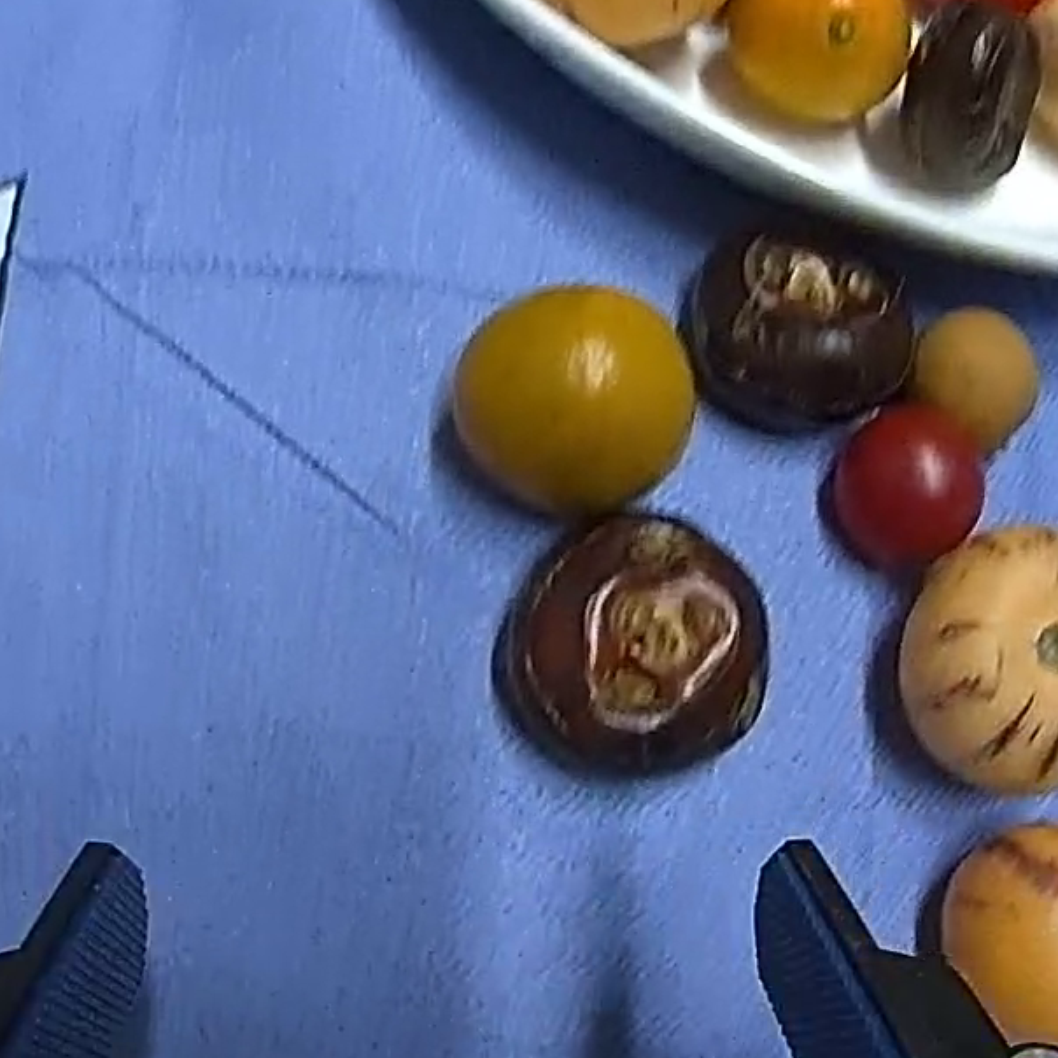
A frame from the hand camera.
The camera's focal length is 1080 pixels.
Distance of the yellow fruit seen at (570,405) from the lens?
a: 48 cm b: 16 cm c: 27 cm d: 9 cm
b

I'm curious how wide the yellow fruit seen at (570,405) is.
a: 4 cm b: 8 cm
a

